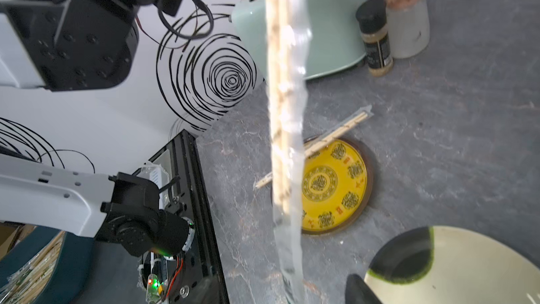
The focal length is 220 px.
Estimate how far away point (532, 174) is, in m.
0.224
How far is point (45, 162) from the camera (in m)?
0.535
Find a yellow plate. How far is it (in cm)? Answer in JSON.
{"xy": [337, 175], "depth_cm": 32.5}
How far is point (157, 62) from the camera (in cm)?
51.1
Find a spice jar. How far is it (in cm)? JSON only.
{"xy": [370, 13], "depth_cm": 31.0}
